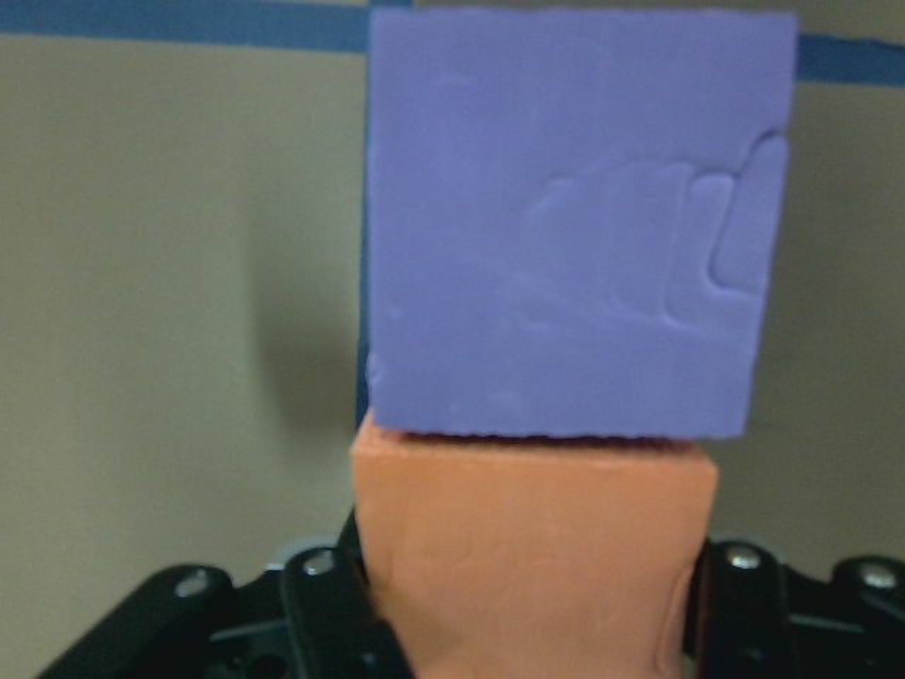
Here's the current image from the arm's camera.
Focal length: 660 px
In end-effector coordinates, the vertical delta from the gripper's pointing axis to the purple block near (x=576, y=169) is 7.4 cm up.
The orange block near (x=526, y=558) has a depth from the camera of 10.6 cm.
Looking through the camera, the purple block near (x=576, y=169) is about 9.3 cm away.
